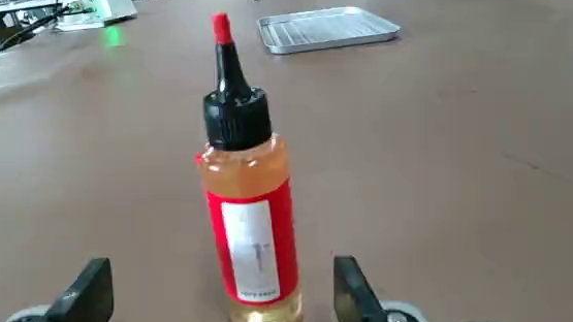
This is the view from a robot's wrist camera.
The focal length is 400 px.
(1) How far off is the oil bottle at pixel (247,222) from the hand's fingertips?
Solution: 2.6 cm
